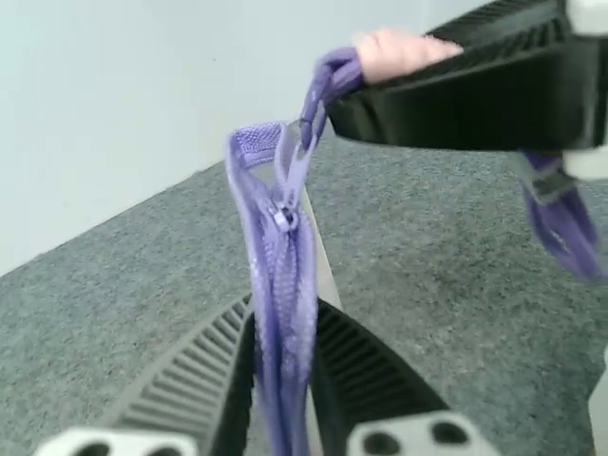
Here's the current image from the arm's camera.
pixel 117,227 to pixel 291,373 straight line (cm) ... 45.2
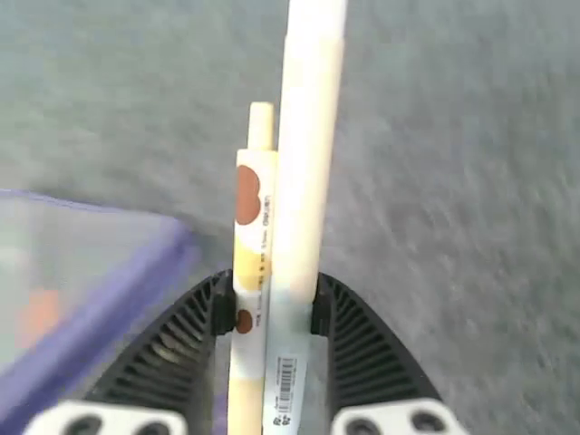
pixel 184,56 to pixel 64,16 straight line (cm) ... 10.8
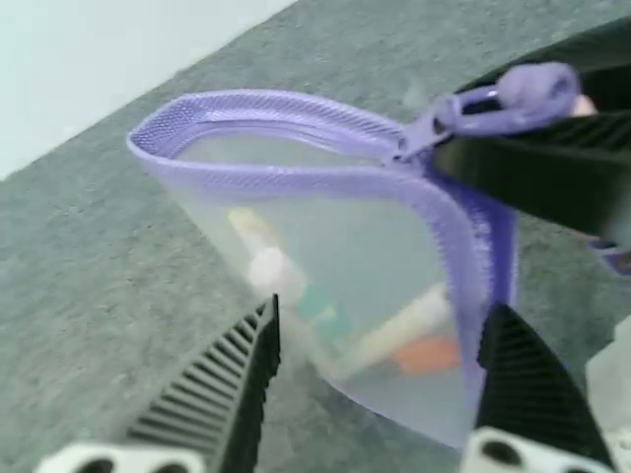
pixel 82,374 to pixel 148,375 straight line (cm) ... 5.1
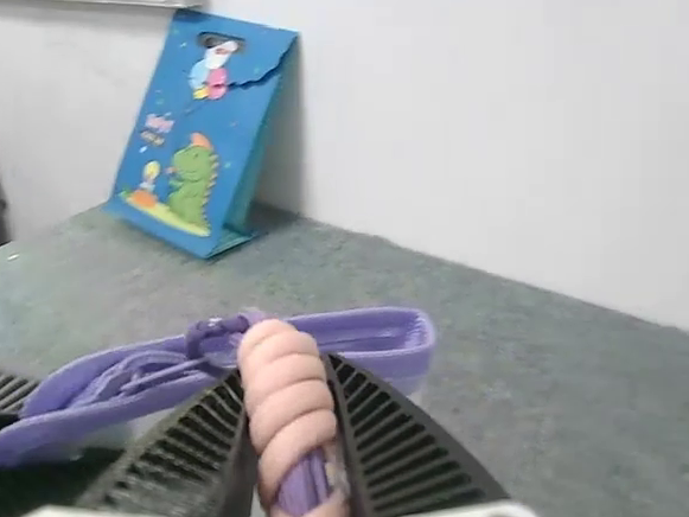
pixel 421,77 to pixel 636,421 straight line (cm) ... 34.7
